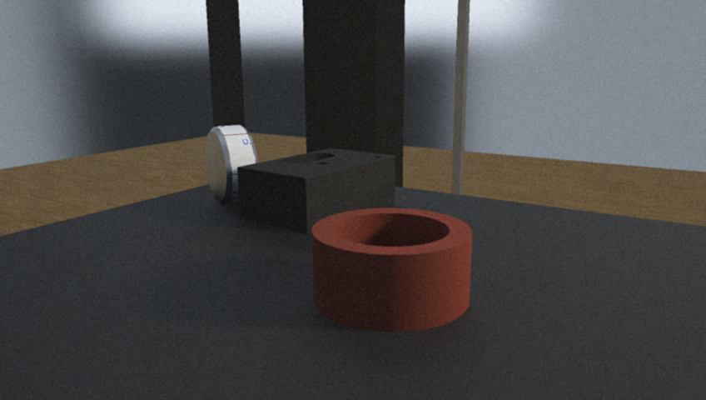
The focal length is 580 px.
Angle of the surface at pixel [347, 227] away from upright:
0°
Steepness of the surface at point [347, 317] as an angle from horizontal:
90°
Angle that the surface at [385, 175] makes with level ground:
90°
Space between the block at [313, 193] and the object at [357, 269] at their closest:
104 mm
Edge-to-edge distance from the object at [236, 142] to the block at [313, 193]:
12 mm
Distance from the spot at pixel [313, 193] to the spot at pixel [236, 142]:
126 mm
